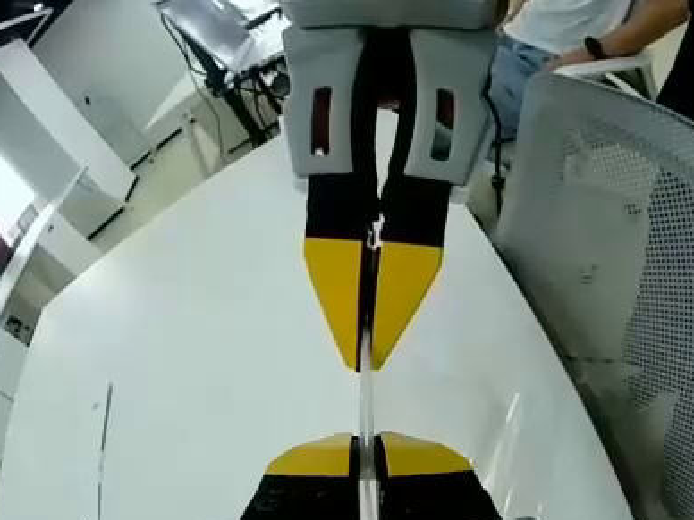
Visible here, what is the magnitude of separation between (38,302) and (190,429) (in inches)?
130.24

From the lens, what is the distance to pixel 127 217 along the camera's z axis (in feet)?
11.298

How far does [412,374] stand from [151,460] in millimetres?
345

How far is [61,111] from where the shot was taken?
309.2 centimetres

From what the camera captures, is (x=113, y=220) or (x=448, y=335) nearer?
(x=448, y=335)

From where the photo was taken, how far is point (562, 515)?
18.3 cm

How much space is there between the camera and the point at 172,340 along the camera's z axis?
50.3cm

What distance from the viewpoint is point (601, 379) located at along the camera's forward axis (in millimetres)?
236

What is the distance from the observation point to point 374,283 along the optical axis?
0.466 feet

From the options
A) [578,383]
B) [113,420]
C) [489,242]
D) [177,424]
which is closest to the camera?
[578,383]

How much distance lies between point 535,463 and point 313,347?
24.0 centimetres

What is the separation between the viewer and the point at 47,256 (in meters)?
2.356

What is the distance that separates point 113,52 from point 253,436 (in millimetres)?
5023

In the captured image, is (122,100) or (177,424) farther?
(122,100)

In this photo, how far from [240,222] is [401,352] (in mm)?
388

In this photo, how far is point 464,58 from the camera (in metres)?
0.107

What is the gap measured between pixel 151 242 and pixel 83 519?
0.590 metres

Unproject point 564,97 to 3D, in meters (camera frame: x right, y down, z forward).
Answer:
(0.156, -0.118, 0.222)

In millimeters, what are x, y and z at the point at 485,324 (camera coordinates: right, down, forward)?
(119, 55, 307)

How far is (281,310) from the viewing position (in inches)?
17.15

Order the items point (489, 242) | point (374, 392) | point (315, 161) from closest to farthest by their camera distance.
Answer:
1. point (315, 161)
2. point (374, 392)
3. point (489, 242)

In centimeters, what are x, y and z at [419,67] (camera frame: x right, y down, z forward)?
(2.4, -6.4, 11.3)

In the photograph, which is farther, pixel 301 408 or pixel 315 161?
pixel 301 408
